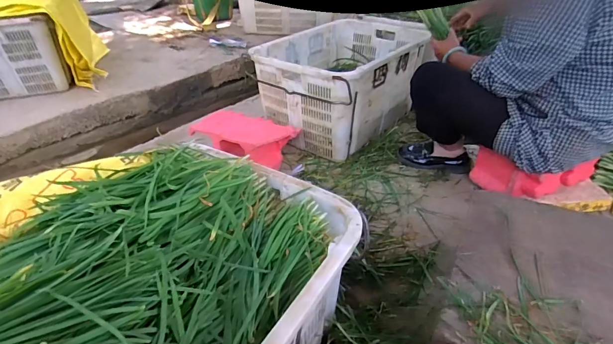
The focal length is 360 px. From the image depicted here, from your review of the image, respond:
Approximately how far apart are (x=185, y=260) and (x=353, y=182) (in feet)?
2.553

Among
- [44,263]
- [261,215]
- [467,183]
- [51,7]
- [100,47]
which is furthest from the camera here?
[100,47]

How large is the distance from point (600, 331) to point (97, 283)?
749mm

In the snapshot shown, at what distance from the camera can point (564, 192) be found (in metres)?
1.088

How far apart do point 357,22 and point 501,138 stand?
3.070 ft

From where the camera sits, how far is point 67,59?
162.4cm

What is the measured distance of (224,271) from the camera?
0.562m

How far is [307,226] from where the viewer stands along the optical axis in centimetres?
60.6

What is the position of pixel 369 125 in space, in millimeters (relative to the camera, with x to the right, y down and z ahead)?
(240, -179, 1385)

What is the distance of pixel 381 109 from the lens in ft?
4.620

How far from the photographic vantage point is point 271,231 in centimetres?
60.3

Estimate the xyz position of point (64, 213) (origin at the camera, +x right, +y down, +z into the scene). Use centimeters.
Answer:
(-39.0, 6.6, 58.7)

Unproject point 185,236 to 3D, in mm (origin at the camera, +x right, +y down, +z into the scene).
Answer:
(-190, 102, 574)

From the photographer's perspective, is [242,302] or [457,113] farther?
[457,113]

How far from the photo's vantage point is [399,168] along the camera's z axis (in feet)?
4.295

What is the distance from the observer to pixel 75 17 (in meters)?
1.852

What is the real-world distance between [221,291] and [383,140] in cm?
99.3

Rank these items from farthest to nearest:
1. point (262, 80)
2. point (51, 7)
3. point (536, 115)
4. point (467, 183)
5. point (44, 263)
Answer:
point (51, 7), point (262, 80), point (467, 183), point (536, 115), point (44, 263)

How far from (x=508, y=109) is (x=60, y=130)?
1669 millimetres

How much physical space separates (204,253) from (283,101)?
863mm

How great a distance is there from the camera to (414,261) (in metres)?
0.955

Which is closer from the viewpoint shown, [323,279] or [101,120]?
[323,279]

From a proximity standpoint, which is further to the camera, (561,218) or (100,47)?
(100,47)
